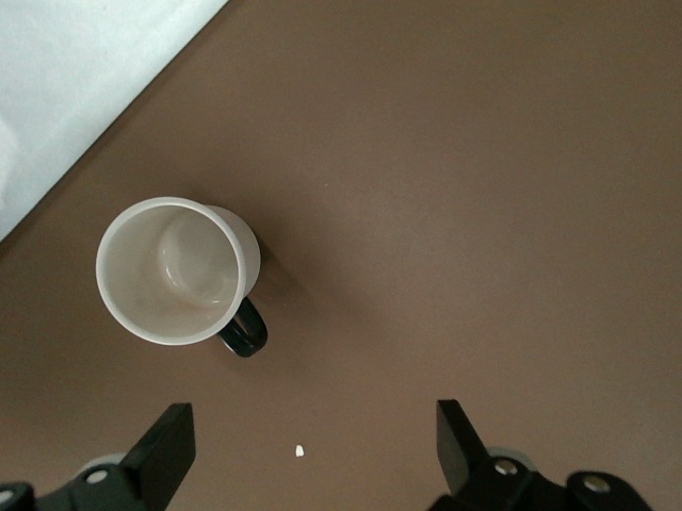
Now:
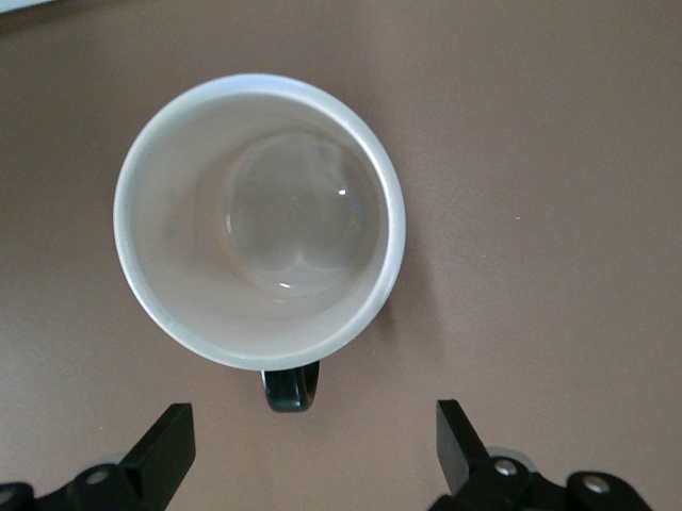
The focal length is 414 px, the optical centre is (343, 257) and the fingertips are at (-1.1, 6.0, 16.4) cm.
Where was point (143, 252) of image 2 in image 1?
[130, 315]
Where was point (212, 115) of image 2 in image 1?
[127, 232]
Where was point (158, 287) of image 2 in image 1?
[146, 327]
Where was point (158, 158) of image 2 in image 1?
[112, 267]
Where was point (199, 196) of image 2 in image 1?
[147, 276]
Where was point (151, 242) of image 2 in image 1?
[132, 309]
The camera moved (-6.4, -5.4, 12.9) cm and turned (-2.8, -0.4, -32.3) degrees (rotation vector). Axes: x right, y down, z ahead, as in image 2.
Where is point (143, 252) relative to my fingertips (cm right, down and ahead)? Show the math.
Match in image 1: (130, 315)
Lens distortion: small
Without the rotation = (130, 315) rotated by (2.8, 0.4, 32.3) degrees = (141, 174)
Shift in y = 174 - 252 = -78 px
Pixels from centre = 174 - 257 = -83 px
Depth = (focal length * move down - pixels from centre * move ahead) / shift = (414 * (-5.4) - (-83) * 12.9) / (-78) = (-2235.6 - (-1070.7)) / (-78) = -1164.9 / (-78) = 14.9 cm
Right of the camera = (x - centre x) * depth / focal length = (143 - 343) * 14.9 / 414 = -7.2 cm
Down from the camera = (y - centre y) * depth / focal length = (252 - 257) * 14.9 / 414 = -0.2 cm
Offset = (right, down, depth) - fingertips = (-7.2, -0.2, 14.9) - (-1.1, 6.0, 16.4) = (-6.1, -6.2, -1.5) cm
Between the fingers? no
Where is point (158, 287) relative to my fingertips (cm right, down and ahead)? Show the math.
Match in image 1: (146, 327)
Lens distortion: small
Without the rotation = (146, 327) rotated by (2.8, 0.4, 32.3) degrees = (148, 193)
Shift in y = 193 - 287 = -94 px
Pixels from centre = 193 - 257 = -64 px
Depth = (focal length * move down - pixels from centre * move ahead) / shift = (414 * (-5.4) - (-64) * 12.9) / (-94) = (-2235.6 - (-825.6)) / (-94) = -1410 / (-94) = 15.0 cm
Right of the camera = (x - centre x) * depth / focal length = (158 - 343) * 15.0 / 414 = -6.7 cm
Down from the camera = (y - centre y) * depth / focal length = (287 - 257) * 15.0 / 414 = 1.1 cm
Offset = (right, down, depth) - fingertips = (-6.7, 1.1, 15.0) - (-1.1, 6.0, 16.4) = (-5.6, -4.9, -1.4) cm
Between the fingers? no
